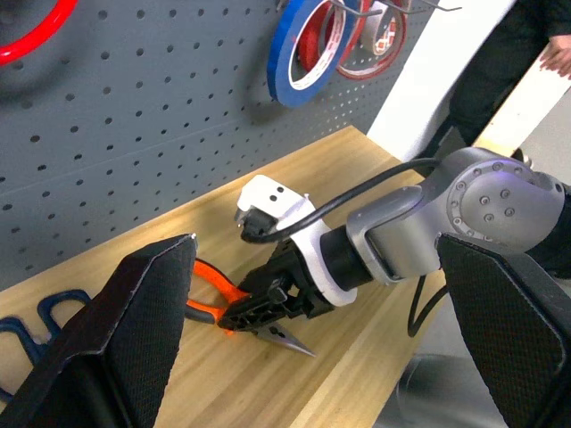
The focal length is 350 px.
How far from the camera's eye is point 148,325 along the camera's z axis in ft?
0.24

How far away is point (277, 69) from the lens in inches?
12.28

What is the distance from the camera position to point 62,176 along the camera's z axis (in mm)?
271

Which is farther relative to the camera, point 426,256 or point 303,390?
point 303,390

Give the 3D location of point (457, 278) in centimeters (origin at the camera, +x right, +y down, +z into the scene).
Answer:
(4.7, 1.7, 9.5)

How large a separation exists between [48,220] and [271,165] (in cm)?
29.0

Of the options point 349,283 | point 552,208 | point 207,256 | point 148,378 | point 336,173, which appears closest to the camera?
point 148,378

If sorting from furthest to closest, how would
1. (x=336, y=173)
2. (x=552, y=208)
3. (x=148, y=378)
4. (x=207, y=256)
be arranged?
(x=336, y=173)
(x=207, y=256)
(x=552, y=208)
(x=148, y=378)

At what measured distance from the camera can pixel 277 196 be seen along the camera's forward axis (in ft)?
0.91

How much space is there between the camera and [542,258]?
0.23m

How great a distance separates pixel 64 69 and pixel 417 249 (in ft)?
0.82

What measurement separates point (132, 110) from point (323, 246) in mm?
183

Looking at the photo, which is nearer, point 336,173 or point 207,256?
point 207,256

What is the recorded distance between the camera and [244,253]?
38.4 centimetres

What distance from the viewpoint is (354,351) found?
1.136 feet

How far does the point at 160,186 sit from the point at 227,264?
0.11m

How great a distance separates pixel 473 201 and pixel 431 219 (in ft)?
0.09

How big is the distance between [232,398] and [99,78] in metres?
0.26

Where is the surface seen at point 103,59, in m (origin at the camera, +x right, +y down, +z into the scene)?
(-0.121, -0.107, 0.233)

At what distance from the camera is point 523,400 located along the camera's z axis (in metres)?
0.07

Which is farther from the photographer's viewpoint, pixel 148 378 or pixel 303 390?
pixel 303 390

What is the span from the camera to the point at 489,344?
7.7cm

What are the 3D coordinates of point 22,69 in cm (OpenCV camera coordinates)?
(-15.1, -8.7, 20.2)
